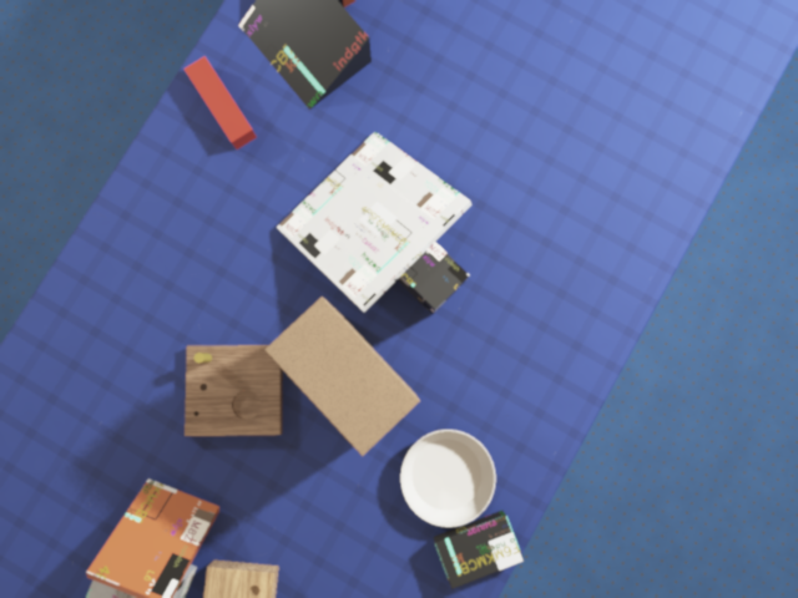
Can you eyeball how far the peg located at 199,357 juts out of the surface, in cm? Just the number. 2.6
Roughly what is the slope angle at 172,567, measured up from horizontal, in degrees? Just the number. 42
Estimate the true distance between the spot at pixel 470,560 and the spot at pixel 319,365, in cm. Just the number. 25.4
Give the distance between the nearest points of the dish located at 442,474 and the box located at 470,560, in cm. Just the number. 0.6
